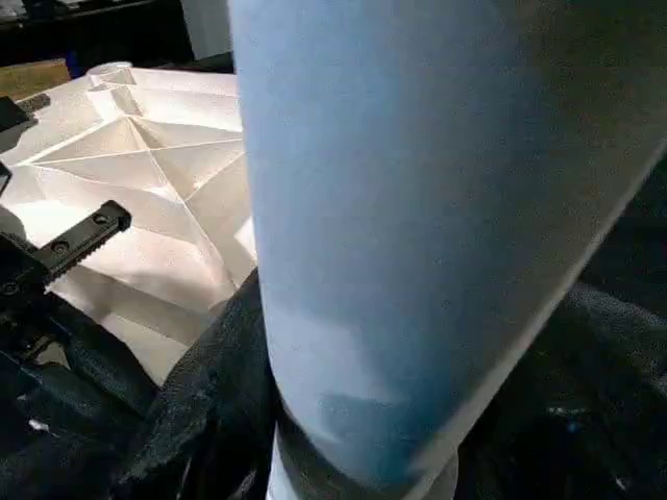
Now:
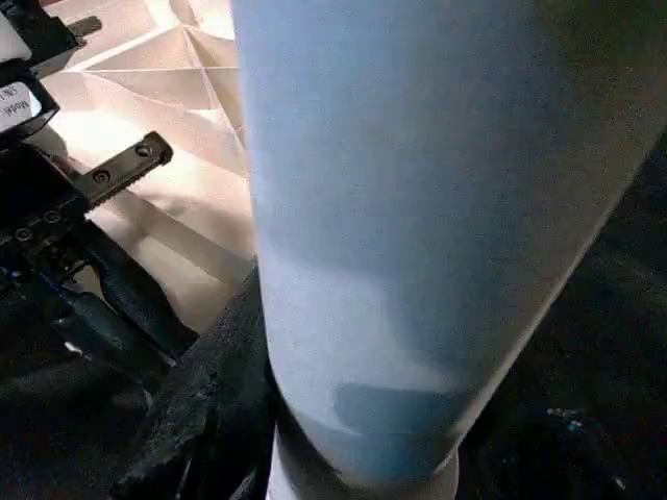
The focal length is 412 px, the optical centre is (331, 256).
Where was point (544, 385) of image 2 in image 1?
on the gripper
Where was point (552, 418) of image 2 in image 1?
on the gripper
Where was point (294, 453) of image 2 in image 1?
on the gripper
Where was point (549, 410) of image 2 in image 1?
on the gripper
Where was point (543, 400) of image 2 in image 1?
on the gripper
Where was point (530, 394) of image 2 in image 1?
on the gripper
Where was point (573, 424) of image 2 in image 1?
on the gripper
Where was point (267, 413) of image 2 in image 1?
on the gripper
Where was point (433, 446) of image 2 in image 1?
on the gripper
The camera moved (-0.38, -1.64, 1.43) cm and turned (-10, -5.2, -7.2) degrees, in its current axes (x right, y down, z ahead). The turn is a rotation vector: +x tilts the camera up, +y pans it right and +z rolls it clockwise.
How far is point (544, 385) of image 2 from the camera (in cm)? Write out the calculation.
In image 1: it moves with the camera, so can't triangulate
Depth ≈ 6.6 cm
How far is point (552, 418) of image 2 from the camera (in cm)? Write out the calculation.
In image 1: it moves with the camera, so can't triangulate
Depth ≈ 6.3 cm
